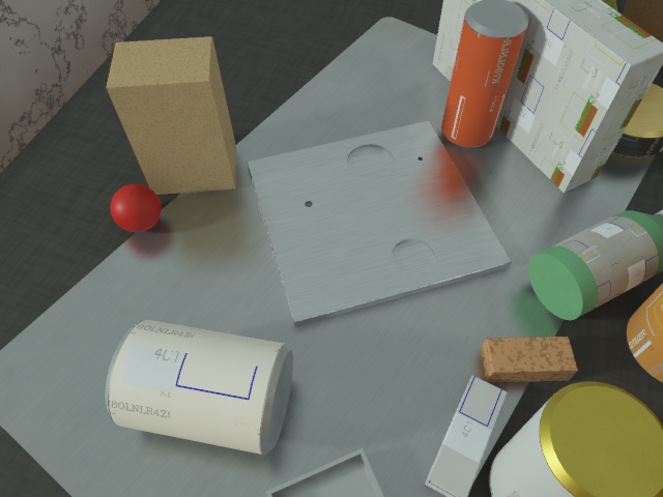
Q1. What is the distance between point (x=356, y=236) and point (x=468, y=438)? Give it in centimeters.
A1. 19.1

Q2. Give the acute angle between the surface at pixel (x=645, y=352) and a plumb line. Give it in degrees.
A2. 0

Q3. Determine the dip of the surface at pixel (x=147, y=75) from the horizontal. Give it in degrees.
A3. 0

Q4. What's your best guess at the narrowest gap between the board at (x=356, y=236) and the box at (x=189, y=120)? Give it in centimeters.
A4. 1.2

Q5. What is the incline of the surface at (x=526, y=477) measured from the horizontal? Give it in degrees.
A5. 90

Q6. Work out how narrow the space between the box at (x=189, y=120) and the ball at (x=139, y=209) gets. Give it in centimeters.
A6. 1.1

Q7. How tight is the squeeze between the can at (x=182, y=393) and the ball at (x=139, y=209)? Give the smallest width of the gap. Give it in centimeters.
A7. 11.0

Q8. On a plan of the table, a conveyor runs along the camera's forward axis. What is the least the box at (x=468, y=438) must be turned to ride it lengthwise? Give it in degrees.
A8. 30

